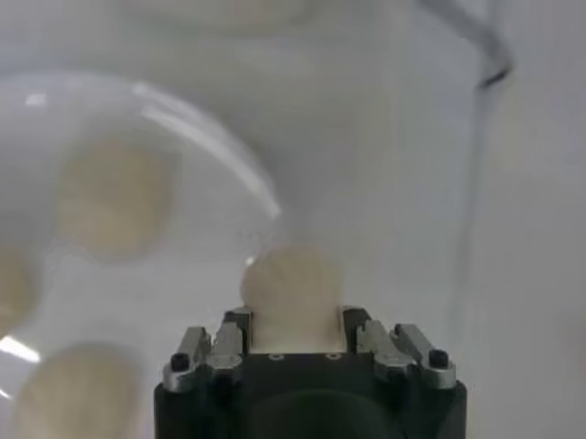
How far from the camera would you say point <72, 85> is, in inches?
~10.5 inches
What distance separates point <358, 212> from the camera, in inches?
~15.0 inches
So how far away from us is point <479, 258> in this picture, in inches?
~16.9 inches
